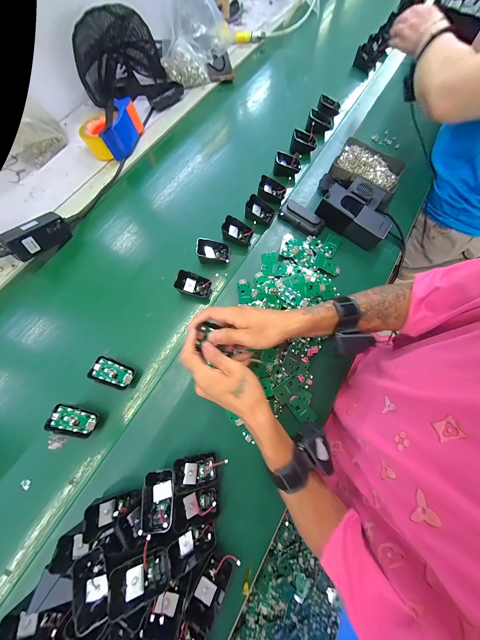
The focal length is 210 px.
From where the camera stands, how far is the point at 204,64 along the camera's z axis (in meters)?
0.62

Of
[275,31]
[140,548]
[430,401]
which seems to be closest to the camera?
[430,401]

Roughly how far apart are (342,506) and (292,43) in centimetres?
141.3

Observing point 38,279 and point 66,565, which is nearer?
point 66,565

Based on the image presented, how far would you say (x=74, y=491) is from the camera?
341 millimetres

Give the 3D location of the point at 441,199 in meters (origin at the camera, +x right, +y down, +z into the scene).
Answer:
(0.570, -0.342, 0.587)

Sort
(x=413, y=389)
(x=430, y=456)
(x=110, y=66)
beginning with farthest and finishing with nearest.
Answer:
(x=110, y=66)
(x=413, y=389)
(x=430, y=456)

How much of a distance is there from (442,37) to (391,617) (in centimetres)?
95.9

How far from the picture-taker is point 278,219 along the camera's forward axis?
49.8 cm

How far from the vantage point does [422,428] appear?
0.21m

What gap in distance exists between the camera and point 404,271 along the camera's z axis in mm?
761

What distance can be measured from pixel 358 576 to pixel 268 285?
40.1 cm

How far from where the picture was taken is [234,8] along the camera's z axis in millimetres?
753

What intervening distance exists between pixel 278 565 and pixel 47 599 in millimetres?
590

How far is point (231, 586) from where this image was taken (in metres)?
0.30

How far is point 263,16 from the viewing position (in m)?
0.80

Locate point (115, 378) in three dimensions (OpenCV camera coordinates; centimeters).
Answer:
(-22.3, 10.4, 37.0)

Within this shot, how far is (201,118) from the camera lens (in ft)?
2.24

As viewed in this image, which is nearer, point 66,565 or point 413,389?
point 413,389

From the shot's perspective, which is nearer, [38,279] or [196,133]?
[38,279]

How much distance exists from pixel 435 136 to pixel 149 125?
2.505ft

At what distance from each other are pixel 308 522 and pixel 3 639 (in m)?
0.41

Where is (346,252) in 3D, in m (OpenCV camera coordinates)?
(0.245, -0.156, 0.478)
